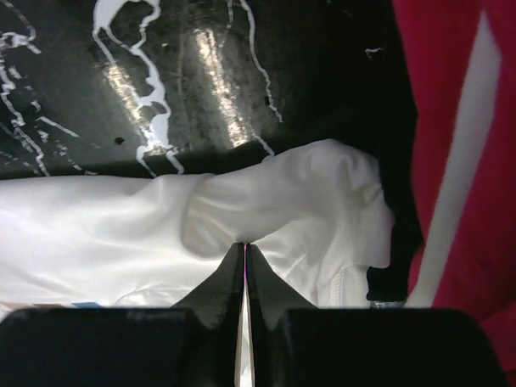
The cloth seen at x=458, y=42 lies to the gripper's right.
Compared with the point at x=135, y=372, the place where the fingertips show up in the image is higher.
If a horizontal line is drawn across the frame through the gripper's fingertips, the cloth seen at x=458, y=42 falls above it.
